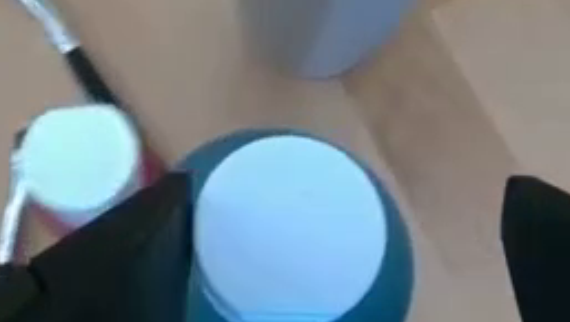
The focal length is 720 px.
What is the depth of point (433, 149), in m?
0.28
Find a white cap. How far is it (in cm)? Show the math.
Pixel: (289, 214)
Opposite edges: (196, 237), (384, 237)
Apparent size = 384 - 196 = 188 px
True size ≈ 2.6 cm
Depth = focal length * true size / apparent size = 720 * 2.6 / 188 = 10.0 cm
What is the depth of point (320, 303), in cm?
9.5
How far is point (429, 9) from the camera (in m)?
0.31
